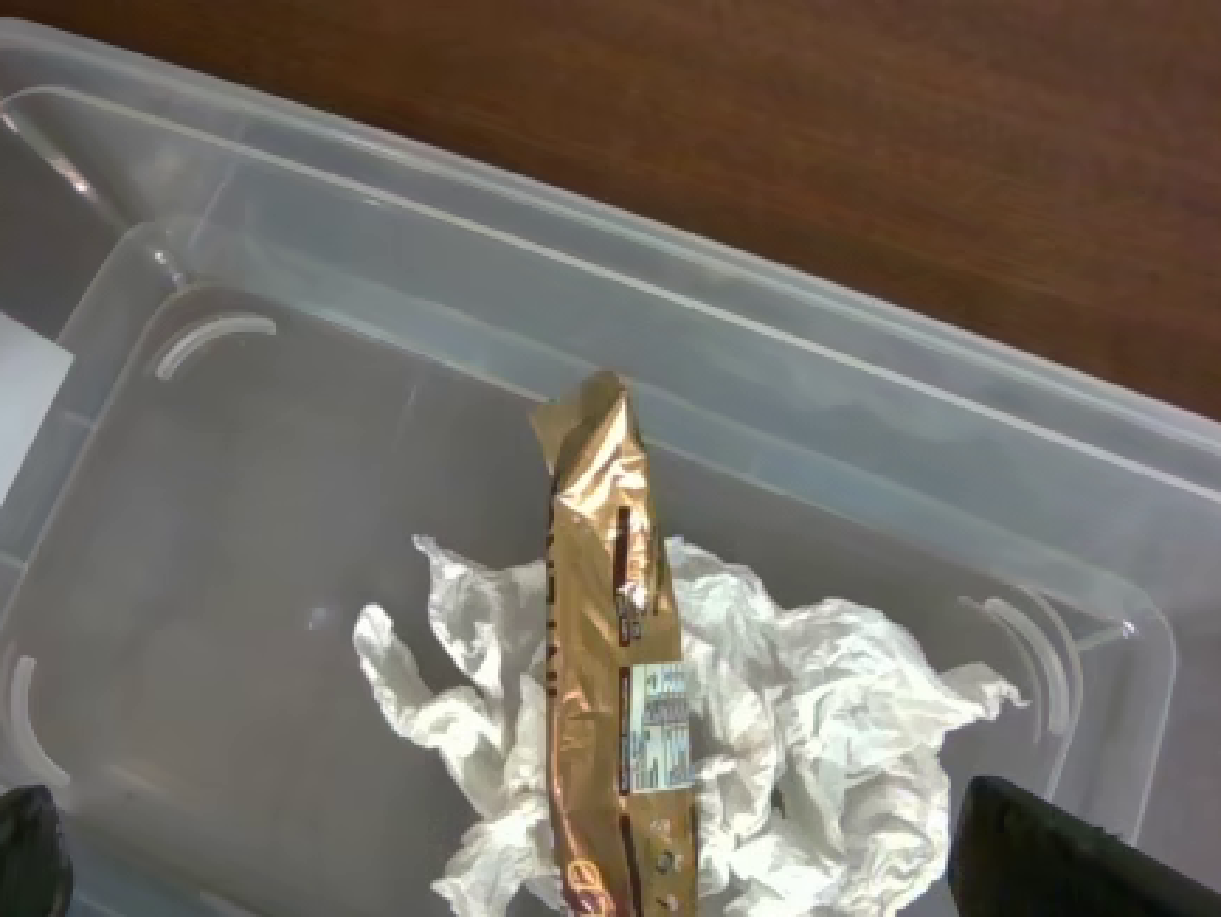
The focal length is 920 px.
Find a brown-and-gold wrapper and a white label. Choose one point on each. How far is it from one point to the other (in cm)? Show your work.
Brown-and-gold wrapper: pixel (617, 707), depth ~ 21.0 cm
White label: pixel (662, 772), depth ~ 21.4 cm
Gap across the image ~ 1.9 cm
Depth gap = 21.4 - 21.0 = 0.4 cm
Total distance = sqrt(gap across the image**2 + depth gap**2) = sqrt(1.9**2 + 0.4**2) = 1.9 cm
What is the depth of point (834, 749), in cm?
22.9
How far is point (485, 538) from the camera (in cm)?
26.2
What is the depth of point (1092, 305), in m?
0.27
